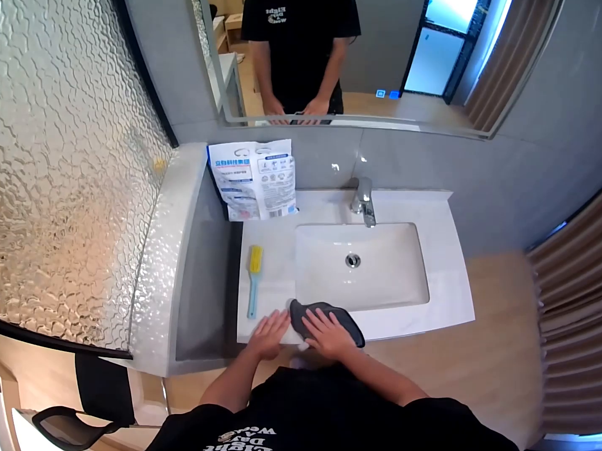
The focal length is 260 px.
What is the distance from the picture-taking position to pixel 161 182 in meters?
0.590

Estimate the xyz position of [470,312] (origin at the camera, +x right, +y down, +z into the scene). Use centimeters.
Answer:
(58.8, 30.9, 72.5)

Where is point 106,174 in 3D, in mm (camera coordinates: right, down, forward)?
(-358, -90, 371)

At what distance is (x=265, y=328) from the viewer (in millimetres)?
719

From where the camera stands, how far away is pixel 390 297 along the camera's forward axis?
2.611 ft

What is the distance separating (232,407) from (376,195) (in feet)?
2.577

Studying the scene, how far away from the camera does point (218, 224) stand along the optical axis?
85.7cm

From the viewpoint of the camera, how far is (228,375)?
1.419 feet

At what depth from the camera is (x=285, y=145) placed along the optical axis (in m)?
0.684

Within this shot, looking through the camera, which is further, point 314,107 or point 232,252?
point 314,107

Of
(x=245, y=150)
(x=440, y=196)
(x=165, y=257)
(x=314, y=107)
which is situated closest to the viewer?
(x=165, y=257)

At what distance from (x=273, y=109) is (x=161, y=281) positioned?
33.11 inches

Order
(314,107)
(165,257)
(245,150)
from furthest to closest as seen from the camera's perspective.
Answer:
(314,107)
(245,150)
(165,257)

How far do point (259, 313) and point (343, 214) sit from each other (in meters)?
0.440

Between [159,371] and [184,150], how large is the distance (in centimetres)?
55.6

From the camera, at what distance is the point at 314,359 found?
136.6 centimetres

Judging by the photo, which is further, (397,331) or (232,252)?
(232,252)

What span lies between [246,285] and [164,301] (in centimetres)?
27.0

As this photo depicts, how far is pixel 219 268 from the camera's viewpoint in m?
0.861

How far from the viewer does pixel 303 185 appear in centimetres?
87.7

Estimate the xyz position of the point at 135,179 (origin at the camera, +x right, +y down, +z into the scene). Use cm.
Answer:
(-35.7, -9.7, 47.1)

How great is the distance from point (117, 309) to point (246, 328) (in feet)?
1.312
